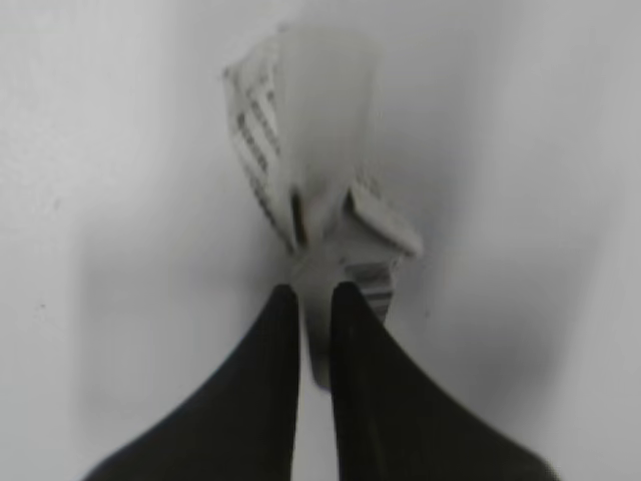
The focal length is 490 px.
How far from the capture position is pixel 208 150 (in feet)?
0.360

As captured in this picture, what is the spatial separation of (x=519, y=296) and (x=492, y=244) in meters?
0.020

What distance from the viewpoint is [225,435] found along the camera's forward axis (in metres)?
0.063

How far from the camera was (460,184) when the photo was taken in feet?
0.410

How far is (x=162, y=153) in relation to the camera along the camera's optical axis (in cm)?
10.8

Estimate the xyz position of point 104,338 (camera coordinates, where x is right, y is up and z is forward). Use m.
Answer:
(-0.053, -0.028, 0.121)

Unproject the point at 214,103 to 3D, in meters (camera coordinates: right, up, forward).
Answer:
(-0.023, 0.025, 0.106)

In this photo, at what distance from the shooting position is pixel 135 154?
0.107 meters

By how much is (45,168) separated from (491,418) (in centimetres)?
14.3

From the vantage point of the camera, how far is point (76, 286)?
0.377 feet

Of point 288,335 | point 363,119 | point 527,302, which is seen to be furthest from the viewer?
point 527,302

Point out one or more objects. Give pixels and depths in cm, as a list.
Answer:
- waste paper (309, 150): 11.4 cm

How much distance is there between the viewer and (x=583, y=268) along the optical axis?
5.60 inches

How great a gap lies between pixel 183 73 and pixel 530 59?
0.260ft

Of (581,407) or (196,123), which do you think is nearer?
(196,123)

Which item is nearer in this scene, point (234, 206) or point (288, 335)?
point (288, 335)

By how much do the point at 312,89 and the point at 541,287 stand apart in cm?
8.7

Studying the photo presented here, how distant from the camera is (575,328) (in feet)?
0.491
